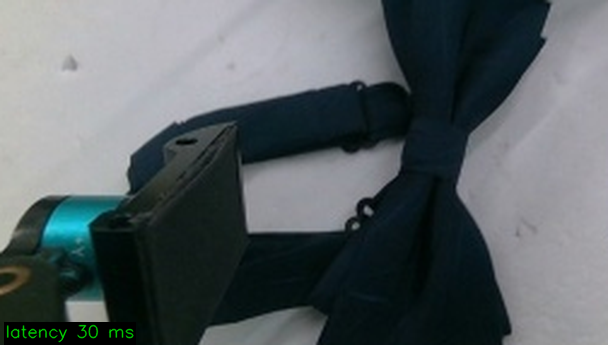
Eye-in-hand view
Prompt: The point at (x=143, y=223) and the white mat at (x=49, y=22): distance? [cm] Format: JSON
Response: {"answer_cm": 16.3}

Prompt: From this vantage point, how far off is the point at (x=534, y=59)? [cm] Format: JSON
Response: {"answer_cm": 16.0}

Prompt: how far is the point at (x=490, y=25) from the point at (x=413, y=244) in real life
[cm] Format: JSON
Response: {"answer_cm": 7.0}

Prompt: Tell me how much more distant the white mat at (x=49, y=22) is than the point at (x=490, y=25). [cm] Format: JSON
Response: {"answer_cm": 5.3}

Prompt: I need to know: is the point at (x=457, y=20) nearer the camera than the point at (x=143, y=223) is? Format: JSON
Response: {"answer": false}

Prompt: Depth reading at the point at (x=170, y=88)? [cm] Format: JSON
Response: {"answer_cm": 18.4}

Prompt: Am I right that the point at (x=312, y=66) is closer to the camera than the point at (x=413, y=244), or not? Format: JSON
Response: {"answer": false}

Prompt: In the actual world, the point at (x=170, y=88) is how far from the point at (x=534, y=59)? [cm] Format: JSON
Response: {"answer_cm": 12.2}

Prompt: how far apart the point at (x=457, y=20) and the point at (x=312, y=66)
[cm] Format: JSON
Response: {"answer_cm": 5.2}

